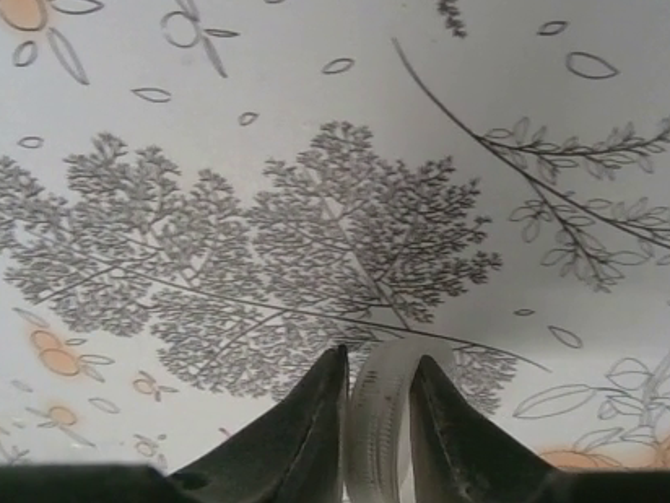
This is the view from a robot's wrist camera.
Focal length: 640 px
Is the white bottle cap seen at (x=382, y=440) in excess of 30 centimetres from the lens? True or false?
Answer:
false
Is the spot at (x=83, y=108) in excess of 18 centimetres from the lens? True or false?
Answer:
false
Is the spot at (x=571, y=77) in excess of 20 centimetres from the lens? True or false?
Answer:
false
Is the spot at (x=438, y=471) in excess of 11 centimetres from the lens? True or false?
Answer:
false
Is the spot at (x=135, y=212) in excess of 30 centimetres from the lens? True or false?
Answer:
false
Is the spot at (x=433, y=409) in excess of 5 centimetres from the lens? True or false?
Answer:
true
